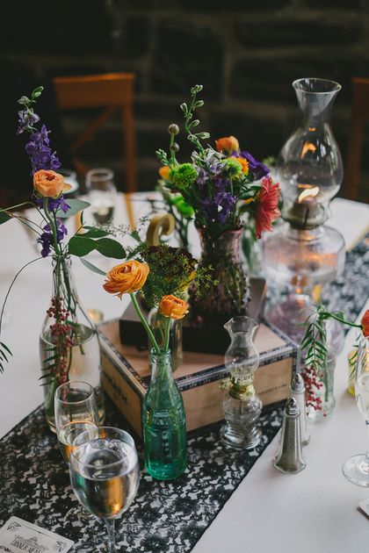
- nearer to lens (the oil lamp burner near (305, 212) / the clear wine glass near (75, 423)): clear wine glass
- measured distance the oil lamp burner near (305, 212) to the green glass bottle near (163, 422) (feet): 1.5
- viewer distance to the glass bud vase near (68, 341) (feet): 5.0
- the green glass bottle distance to camera (feet): 4.8
- the pewter salt shaker near (290, 441) to the glass vase with flowers near (220, 208) straight line (feet): 1.2
- the clear wine glass near (75, 423) / the surface at (220, 397) distance (feet): 0.8
- the surface at (81, 322) depth estimate (feet): 5.1
